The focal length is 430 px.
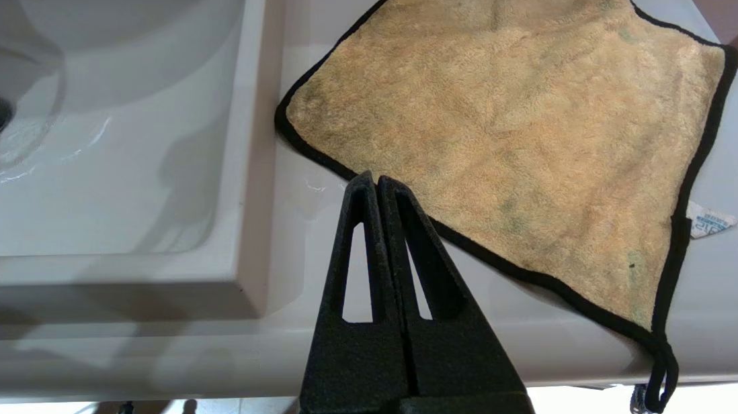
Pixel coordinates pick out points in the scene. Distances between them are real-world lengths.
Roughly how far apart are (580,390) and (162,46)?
0.425 metres

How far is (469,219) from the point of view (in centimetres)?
28.6

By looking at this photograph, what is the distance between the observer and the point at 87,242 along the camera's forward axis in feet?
0.995

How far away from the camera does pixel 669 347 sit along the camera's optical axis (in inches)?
9.50

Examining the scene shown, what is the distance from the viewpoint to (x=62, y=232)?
309 mm

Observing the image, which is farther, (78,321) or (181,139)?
(181,139)

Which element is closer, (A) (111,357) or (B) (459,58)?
(A) (111,357)

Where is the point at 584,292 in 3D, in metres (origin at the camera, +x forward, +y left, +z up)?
(0.261, -0.127, -0.051)

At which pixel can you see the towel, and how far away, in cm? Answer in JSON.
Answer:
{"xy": [515, 123], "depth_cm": 32.5}

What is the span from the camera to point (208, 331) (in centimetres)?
25.4

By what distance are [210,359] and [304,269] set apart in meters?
0.076

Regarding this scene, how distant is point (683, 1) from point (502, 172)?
26.0 cm

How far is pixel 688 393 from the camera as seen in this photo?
0.256 metres

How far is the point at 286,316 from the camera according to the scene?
25.8 cm

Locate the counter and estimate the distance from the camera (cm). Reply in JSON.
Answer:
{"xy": [292, 229], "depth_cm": 28.7}

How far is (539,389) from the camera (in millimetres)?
256

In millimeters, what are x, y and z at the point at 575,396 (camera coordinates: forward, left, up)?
(259, -121, -112)

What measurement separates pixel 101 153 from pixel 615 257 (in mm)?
388

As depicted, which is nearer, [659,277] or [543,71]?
[659,277]
